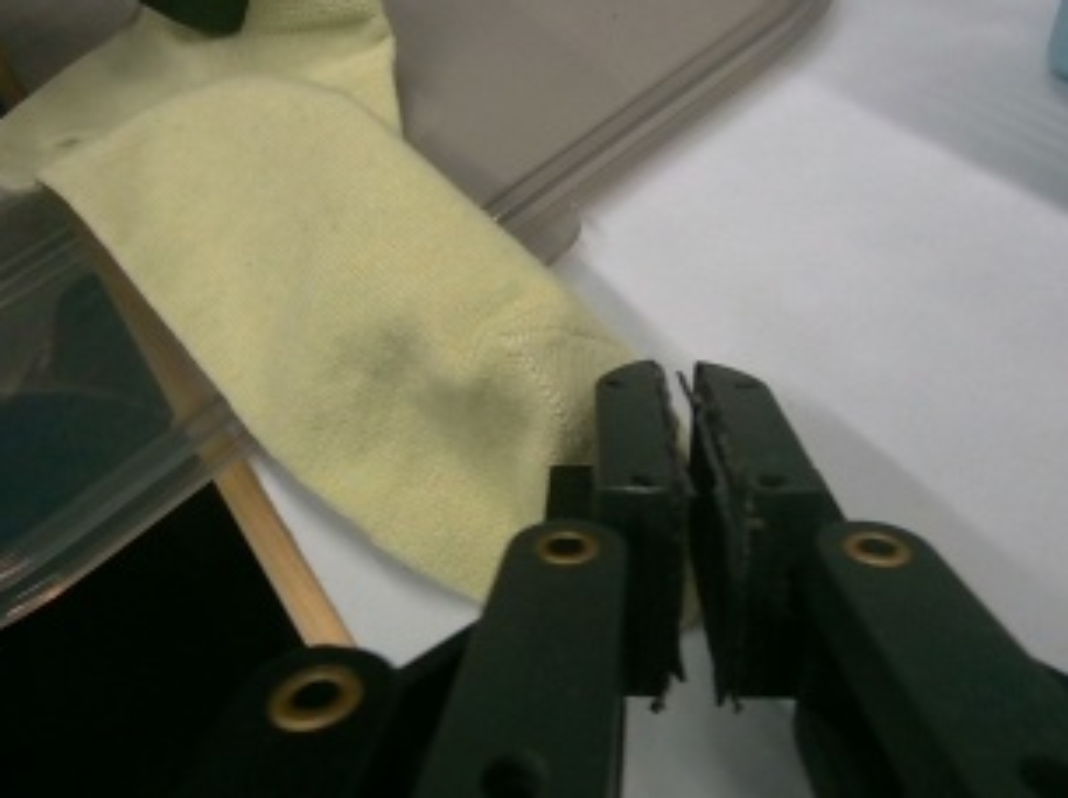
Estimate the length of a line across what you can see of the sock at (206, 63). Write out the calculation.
True size ≈ 8.0 cm
Edge pixels: (38, 93), (390, 31)
Size in the image = sqrt((390 - 38)^2 + (93 - 31)^2) = 357 px
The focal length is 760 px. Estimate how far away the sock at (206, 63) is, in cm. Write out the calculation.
Depth = focal length * true size / size in the image = 760 * 8.0 / 357 = 17.0 cm
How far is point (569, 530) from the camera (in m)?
0.070
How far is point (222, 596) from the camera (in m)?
0.116
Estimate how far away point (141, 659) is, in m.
0.113
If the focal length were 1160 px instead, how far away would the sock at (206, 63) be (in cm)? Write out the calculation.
Depth = focal length * true size / size in the image = 1160 * 8.0 / 357 = 26.0 cm
